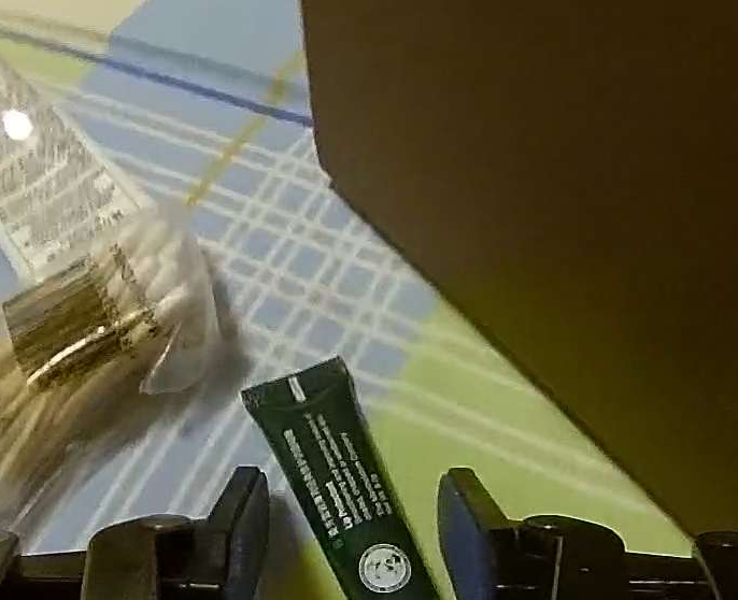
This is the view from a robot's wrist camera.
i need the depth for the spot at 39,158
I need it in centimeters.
About 21.4 centimeters.
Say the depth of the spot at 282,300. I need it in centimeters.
About 19.7 centimeters.
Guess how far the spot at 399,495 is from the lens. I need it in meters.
About 0.167 meters.
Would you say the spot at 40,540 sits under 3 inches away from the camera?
No.
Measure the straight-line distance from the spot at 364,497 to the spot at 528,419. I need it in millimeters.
About 43 millimeters.
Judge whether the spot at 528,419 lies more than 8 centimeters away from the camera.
Yes.
